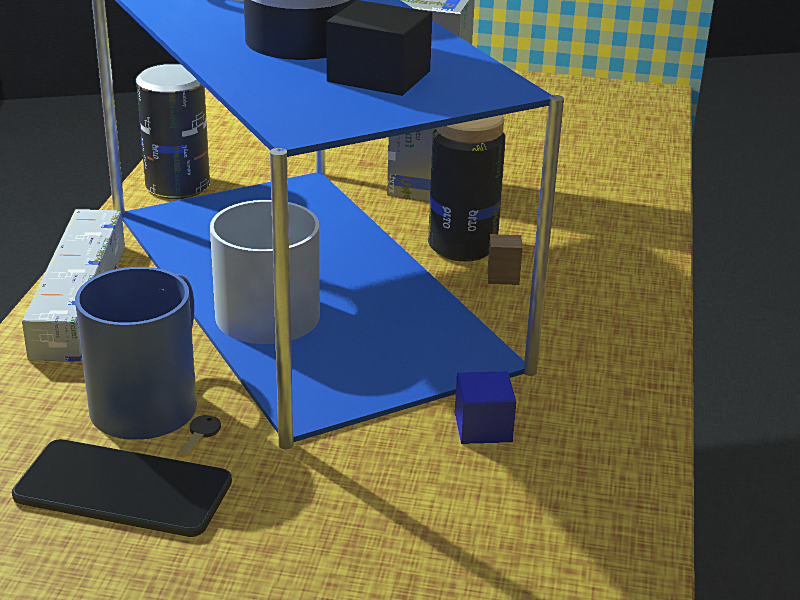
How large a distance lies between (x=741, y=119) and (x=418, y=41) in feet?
8.99

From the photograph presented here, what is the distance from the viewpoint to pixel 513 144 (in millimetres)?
1433

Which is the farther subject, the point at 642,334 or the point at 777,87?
the point at 777,87

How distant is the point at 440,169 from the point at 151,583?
1.604 ft

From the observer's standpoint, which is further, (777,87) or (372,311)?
(777,87)

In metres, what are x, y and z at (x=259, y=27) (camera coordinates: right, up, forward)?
(-0.107, 0.207, 0.973)

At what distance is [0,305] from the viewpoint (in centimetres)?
257.6

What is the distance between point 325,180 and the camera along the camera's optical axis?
1.33 metres

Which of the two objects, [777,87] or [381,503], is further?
[777,87]

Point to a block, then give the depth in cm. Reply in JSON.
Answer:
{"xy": [504, 259], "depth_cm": 115.5}

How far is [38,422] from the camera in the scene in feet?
3.20

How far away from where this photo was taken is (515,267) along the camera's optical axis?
1.16 meters

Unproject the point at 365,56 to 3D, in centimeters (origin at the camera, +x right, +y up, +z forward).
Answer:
(-2.5, 17.4, 91.5)

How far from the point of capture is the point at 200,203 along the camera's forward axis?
4.196 ft

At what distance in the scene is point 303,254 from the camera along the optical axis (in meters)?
1.04

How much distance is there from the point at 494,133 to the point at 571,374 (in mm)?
236

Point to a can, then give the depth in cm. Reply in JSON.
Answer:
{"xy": [173, 132], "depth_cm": 125.4}

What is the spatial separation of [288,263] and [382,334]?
0.22 meters

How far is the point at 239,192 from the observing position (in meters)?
1.30
